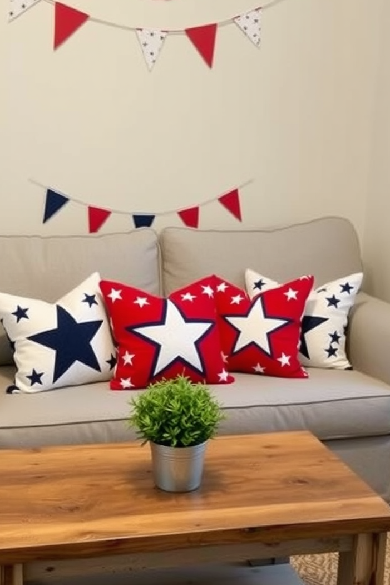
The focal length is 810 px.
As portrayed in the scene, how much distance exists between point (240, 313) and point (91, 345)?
1.66 feet

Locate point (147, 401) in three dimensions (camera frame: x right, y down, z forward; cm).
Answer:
(-9, 22, 160)

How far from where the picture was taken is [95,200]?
301cm

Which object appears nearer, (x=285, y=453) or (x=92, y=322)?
(x=285, y=453)

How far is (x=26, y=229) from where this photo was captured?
2952mm

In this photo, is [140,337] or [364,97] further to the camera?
[364,97]

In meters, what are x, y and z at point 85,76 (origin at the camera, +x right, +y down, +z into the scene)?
(-0.39, -0.77, 2.93)

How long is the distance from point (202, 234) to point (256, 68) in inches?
27.2

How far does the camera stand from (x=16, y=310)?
2.44 meters

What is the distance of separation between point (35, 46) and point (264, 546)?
201cm

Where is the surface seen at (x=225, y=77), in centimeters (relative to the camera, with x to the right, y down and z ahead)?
(11, -80, 308)

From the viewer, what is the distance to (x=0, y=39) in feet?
9.25

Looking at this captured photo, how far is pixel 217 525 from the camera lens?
1.50 meters

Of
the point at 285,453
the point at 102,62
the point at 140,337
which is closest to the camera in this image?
the point at 285,453

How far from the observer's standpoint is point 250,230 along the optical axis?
308 centimetres

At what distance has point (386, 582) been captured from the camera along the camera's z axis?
2.19 meters

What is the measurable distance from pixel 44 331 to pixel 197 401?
3.17 ft

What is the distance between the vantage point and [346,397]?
245cm

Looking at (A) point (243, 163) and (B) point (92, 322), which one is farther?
(A) point (243, 163)

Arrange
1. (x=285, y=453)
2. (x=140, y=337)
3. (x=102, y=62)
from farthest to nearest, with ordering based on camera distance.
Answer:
(x=102, y=62) → (x=140, y=337) → (x=285, y=453)

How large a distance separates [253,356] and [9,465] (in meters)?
1.07

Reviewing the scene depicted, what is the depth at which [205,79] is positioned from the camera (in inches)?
120

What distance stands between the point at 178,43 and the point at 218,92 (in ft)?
0.76
